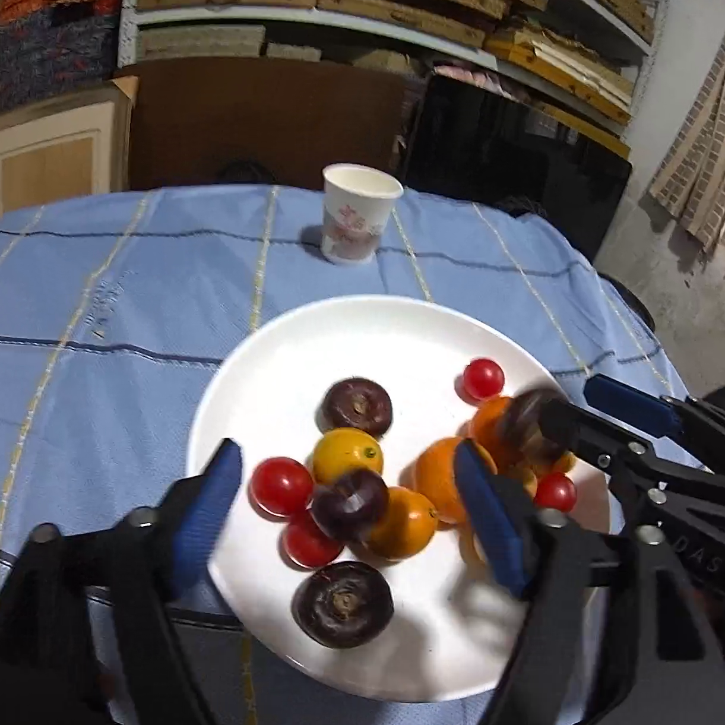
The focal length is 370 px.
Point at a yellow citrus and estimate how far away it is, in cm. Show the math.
Pixel: (348, 456)
Endpoints: (309, 461), (380, 448)
Apparent size = sqrt((380 - 309)^2 + (461 - 448)^2) = 72 px
Physical size ≈ 3.5 cm
Distance = focal length * physical size / apparent size = 370 * 3.5 / 72 = 18.0 cm
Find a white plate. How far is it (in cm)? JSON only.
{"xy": [256, 371], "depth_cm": 20.5}
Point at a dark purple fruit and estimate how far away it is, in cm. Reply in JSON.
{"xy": [351, 505], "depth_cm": 13.1}
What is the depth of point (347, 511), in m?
0.13
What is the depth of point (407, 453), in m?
0.21
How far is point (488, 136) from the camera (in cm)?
95.1
